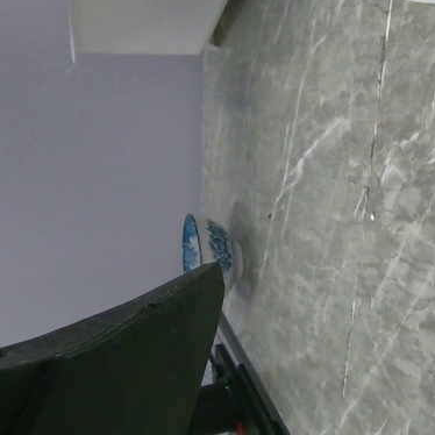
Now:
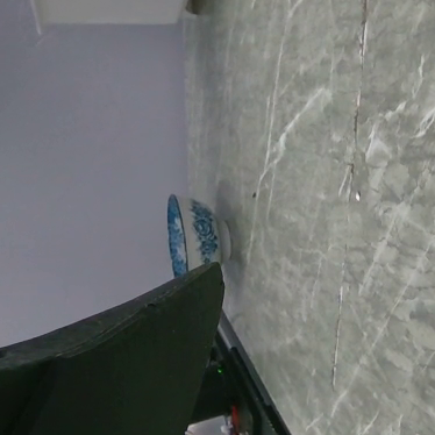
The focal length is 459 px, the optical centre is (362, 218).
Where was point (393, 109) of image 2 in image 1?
[408, 138]
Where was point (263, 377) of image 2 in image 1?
[271, 392]
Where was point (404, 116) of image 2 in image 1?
[417, 145]
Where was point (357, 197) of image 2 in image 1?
[372, 217]
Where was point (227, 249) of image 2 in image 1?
[239, 268]
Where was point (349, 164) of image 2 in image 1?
[365, 187]
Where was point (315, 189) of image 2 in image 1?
[331, 209]
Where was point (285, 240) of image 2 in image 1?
[299, 258]
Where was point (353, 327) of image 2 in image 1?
[364, 339]
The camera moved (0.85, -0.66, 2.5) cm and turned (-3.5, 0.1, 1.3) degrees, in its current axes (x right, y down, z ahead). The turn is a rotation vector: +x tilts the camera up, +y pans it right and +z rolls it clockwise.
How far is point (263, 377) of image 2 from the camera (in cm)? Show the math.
Match in image 1: (271, 392)
Lens distortion: small
Without the rotation = (271, 392) rotated by (3.5, -0.1, -1.3) degrees = (276, 363)
Disparity in y = 363 - 377 = -14 px
Pixels from centre = 363 - 218 = 145 px
Depth = (focal length · move down - pixels from centre · move ahead) / disparity = (459 · (-0.66) - 145 · 2.5) / (-14) = (-302.94 - 362.5) / (-14) = -665.44 / (-14) = 47.5 cm
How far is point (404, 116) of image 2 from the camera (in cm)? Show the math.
Match in image 1: (417, 145)
Lens distortion: small
Without the rotation = (417, 145) rotated by (3.5, -0.1, -1.3) degrees = (415, 115)
Disparity in x = 415 - 404 = 11 px
Pixels from centre = 415 - 362 = 53 px
Depth = (focal length · move right - pixels from centre · move ahead) / disparity = (459 · 0.85 - 53 · 2.5) / 11 = (390.15 - 132.5) / 11 = 257.65 / 11 = 23.4 cm
